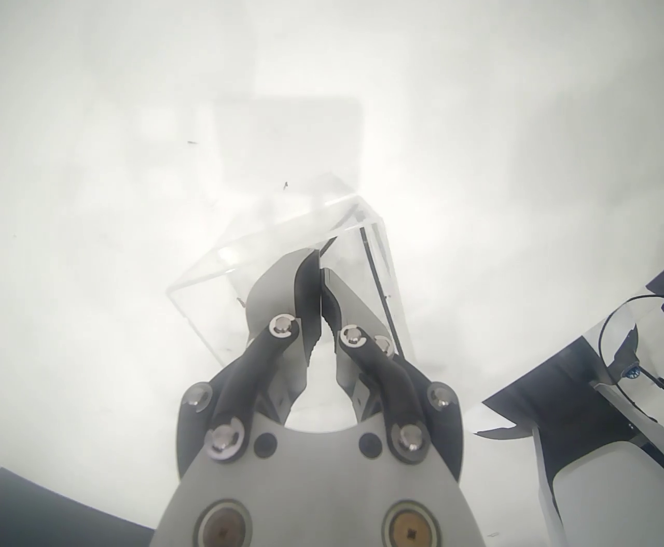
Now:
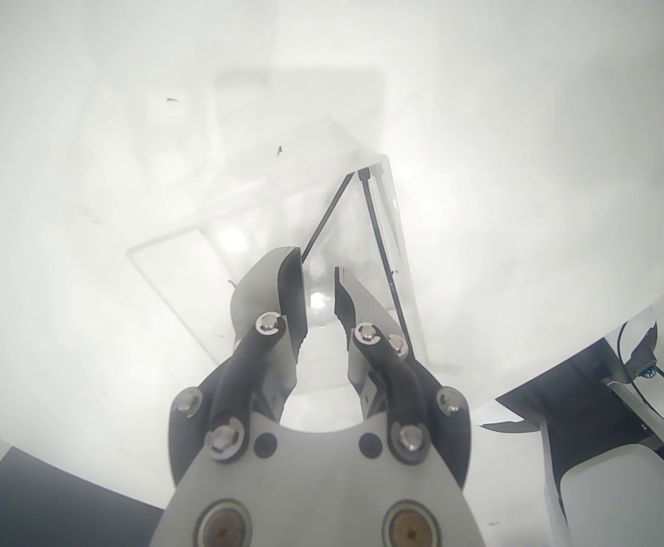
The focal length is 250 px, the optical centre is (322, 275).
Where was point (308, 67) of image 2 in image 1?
[312, 119]
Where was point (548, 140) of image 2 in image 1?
[513, 175]
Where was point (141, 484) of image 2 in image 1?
[139, 505]
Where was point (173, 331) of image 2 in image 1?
[181, 348]
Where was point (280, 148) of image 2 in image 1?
[286, 183]
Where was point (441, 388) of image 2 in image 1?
[430, 384]
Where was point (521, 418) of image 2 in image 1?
[513, 424]
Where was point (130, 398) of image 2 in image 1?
[134, 415]
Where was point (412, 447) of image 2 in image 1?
on the gripper
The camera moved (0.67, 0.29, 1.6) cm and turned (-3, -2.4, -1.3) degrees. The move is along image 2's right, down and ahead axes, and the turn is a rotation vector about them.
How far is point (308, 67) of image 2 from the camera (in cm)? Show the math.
Match in image 1: (312, 119)
Lens distortion: too large to triangulate
Depth by eye ~ 9.2 cm
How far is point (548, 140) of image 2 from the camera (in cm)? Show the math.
Match in image 1: (513, 175)
Lens distortion: too large to triangulate
Depth by eye ~ 9.9 cm
